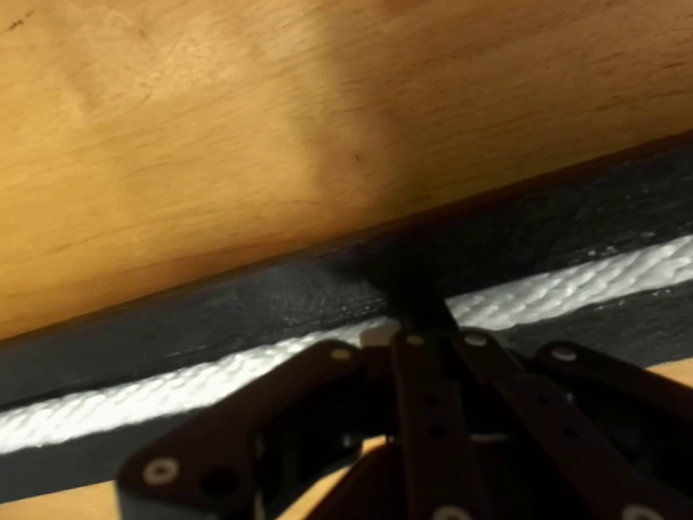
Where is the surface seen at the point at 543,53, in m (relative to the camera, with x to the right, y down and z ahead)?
(0.069, -0.072, 0.190)

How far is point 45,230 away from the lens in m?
0.234

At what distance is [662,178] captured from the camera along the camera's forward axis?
152 mm

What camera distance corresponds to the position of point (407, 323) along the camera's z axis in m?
0.147

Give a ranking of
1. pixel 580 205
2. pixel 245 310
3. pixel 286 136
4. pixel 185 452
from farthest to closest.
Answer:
pixel 286 136
pixel 245 310
pixel 580 205
pixel 185 452

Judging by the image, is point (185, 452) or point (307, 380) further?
point (307, 380)

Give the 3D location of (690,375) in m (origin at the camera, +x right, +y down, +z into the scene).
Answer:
(0.148, 0.050, 0.236)

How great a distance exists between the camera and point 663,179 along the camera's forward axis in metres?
0.152

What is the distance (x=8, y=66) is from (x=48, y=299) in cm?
10.6

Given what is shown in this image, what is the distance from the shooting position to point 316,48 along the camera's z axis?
194mm

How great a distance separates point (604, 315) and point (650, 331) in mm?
15

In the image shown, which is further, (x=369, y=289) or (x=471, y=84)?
(x=471, y=84)

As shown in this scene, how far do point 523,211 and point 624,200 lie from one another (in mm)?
27

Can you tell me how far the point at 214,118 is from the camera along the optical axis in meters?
0.208

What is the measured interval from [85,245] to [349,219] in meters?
0.121

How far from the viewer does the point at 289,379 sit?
10.9 cm

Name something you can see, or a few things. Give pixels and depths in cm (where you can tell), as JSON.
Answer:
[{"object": "table", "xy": [118, 145], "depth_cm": 21.5}, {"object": "rope", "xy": [622, 290]}]

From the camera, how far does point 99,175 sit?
22.2 cm
